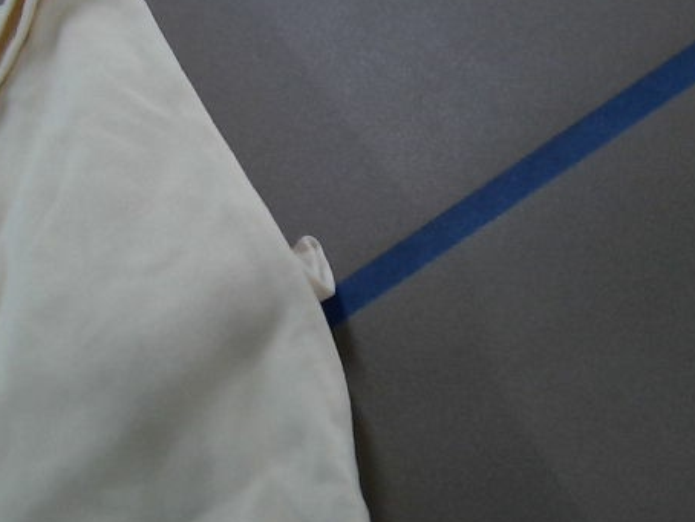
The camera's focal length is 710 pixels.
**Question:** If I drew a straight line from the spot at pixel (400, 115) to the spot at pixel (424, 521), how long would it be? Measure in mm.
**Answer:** Just about 115 millimeters.

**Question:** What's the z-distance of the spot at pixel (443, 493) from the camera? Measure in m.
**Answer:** 0.180 meters or so.

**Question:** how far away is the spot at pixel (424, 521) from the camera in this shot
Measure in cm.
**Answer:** Depth: 17.8 centimeters.

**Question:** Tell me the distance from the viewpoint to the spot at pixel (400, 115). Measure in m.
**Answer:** It's 0.218 meters away.

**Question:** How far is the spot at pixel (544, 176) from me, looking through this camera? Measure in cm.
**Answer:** Approximately 20.1 centimeters.

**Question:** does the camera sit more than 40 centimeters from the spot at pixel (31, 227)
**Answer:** no

